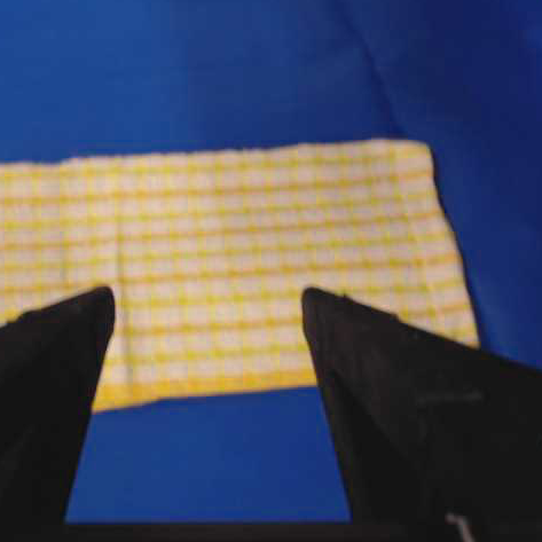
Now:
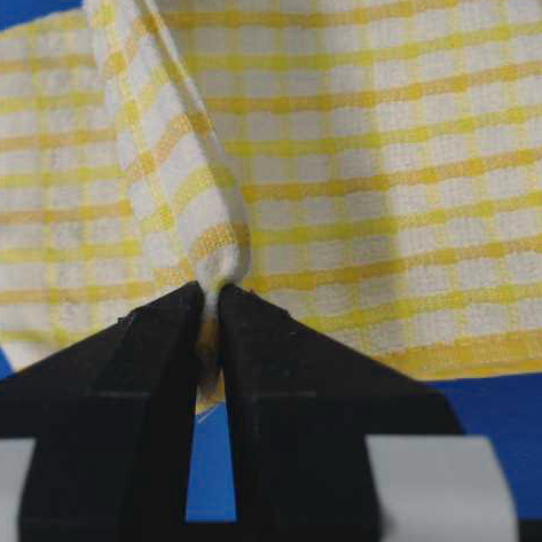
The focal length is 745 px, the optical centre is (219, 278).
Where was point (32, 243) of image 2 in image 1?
out of view
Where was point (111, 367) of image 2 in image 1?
on the gripper
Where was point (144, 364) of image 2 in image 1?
on the gripper
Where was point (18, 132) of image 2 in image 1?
out of view
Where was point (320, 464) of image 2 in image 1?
on the gripper
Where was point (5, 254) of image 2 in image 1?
out of view
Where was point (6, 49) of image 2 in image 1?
out of view
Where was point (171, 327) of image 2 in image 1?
on the gripper
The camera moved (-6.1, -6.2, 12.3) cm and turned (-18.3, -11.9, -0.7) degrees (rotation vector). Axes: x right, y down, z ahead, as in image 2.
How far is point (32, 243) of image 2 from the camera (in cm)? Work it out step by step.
In image 1: out of view, so can't triangulate
Depth ≈ 23.7 cm
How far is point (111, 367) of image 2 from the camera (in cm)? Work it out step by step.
In image 1: it moves with the camera, so can't triangulate
Depth ≈ 9.6 cm
